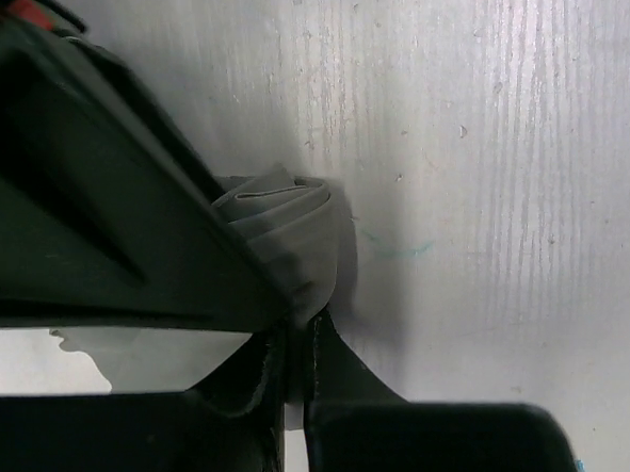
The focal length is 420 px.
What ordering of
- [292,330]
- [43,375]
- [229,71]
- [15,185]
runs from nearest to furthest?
[15,185]
[292,330]
[229,71]
[43,375]

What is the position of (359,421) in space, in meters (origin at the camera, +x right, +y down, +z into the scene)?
(0.004, 0.014, 0.032)

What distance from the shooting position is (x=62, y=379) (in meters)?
0.190

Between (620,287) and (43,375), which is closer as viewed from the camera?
(620,287)

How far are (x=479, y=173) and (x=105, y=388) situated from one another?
0.586ft

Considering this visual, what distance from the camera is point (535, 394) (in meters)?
0.140

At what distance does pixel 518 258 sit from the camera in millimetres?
131

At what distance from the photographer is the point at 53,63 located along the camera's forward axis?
75mm

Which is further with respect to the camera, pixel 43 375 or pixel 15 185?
pixel 43 375

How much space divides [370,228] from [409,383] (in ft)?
0.195

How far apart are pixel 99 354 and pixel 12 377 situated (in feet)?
0.184

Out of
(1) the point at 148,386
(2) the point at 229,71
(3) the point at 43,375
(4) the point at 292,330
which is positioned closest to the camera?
(4) the point at 292,330

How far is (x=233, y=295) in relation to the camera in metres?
0.109

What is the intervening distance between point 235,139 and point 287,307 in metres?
0.063

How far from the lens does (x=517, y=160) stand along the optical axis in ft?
0.408

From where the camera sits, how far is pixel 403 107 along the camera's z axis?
5.05 inches

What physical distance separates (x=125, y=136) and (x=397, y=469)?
0.270ft

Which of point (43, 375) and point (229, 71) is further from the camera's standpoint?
point (43, 375)

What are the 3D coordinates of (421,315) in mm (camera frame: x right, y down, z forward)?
(37, 28, 143)

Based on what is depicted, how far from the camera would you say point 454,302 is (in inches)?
5.48

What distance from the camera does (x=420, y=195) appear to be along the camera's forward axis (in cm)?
13.4

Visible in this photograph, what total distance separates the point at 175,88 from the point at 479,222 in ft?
0.366

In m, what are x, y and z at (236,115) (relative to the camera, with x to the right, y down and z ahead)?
(-0.027, -0.041, 0.142)
